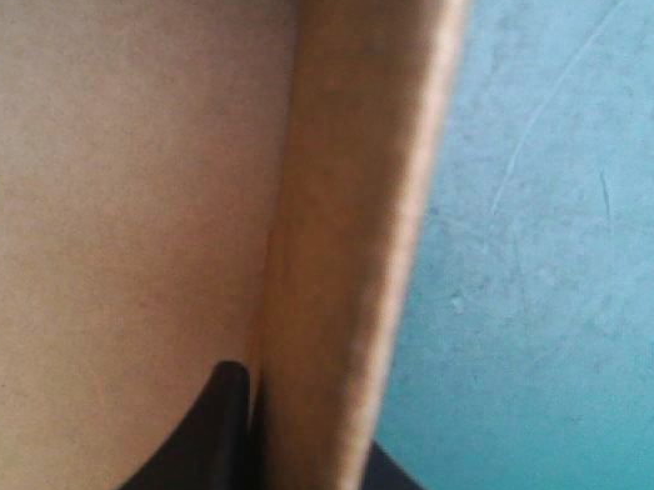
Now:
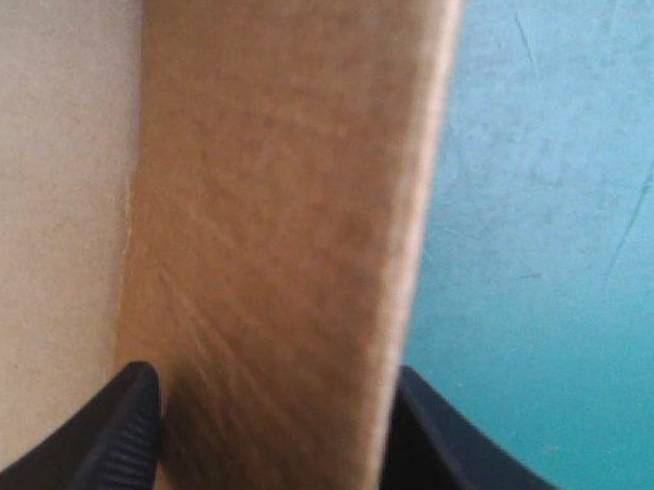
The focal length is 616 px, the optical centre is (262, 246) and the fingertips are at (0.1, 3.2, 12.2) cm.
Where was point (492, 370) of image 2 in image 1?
out of view
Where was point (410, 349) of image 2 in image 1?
[434, 467]
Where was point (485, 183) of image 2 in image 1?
[542, 323]
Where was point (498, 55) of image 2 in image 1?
[577, 206]
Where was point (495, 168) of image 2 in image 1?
[555, 311]
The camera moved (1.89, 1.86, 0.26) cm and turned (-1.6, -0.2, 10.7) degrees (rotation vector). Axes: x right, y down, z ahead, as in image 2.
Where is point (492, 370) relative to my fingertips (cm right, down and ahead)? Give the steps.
Match in image 1: out of view, so can't triangulate
Estimated depth: about 17.8 cm
Right of the camera = (x - centre x) * depth / focal length = (492 - 262) * 17.8 / 616 = 6.6 cm
Down from the camera = (y - centre y) * depth / focal length = (370 - 246) * 17.8 / 616 = 3.6 cm
Offset = (right, down, depth) - fingertips = (6.6, 3.6, 17.8) - (0.1, 3.2, 12.2) = (6.5, 0.4, 5.6) cm
Would closing now pinch that exact spot? no
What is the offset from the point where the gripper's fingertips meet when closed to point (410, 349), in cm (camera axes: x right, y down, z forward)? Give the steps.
Match in image 1: (434, 467)
Lens distortion: small
Without the rotation = (434, 467) rotated by (1.6, 0.2, -10.7) degrees = (471, 413)
Disparity in y = 413 - 349 = 64 px
Pixels from centre = 413 - 246 = 167 px
Depth = (focal length * move down - pixels from centre * move ahead) / disparity = (616 * 1.86 - 167 * 0.26) / 64 = (1145.76 - 43.42) / 64 = 1102.34 / 64 = 17.2 cm
Right of the camera = (x - centre x) * depth / focal length = (410 - 262) * 17.2 / 616 = 4.1 cm
Down from the camera = (y - centre y) * depth / focal length = (349 - 246) * 17.2 / 616 = 2.9 cm
Offset = (right, down, depth) - fingertips = (4.1, 2.9, 17.2) - (0.1, 3.2, 12.2) = (4.0, -0.3, 5.0) cm
Would closing now pinch that exact spot? no
